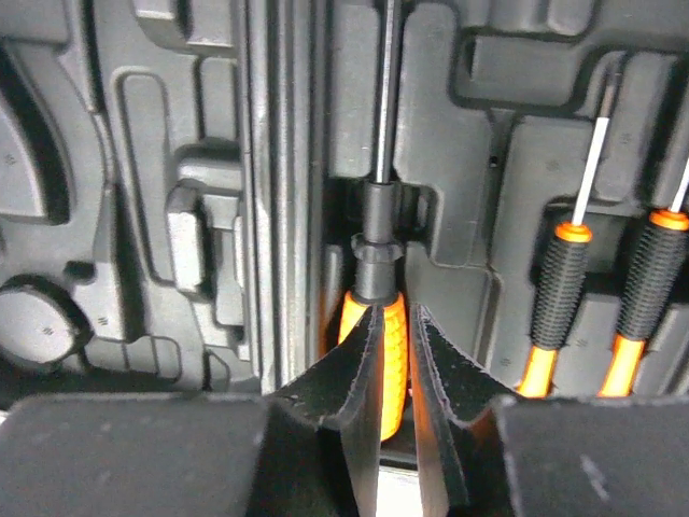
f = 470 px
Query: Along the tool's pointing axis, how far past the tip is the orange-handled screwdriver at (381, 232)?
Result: Looks like 23mm.
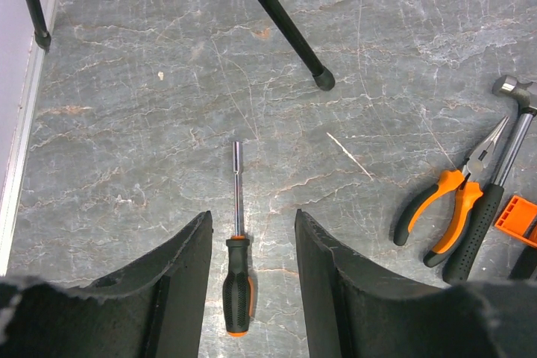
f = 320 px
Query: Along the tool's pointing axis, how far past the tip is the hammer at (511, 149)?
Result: Looks like 144mm.
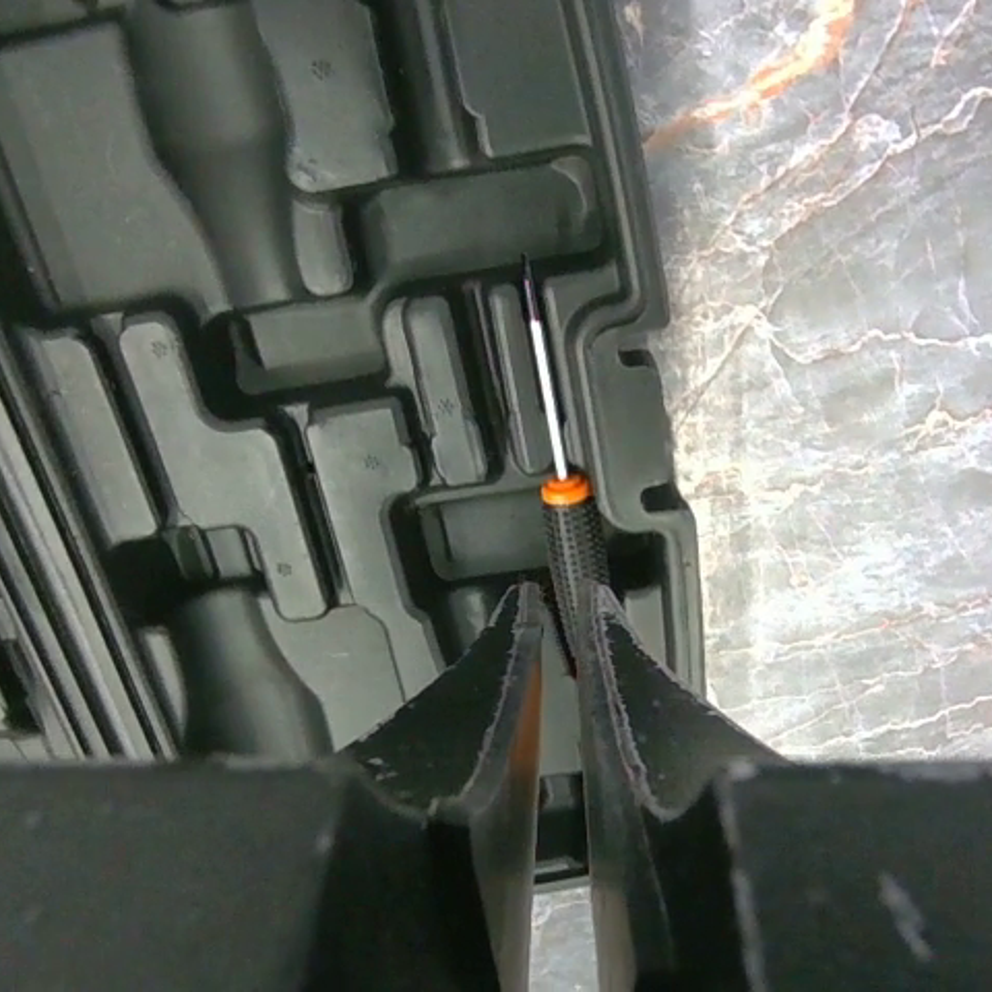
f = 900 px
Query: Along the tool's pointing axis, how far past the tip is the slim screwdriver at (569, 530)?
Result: Looks like 41mm.
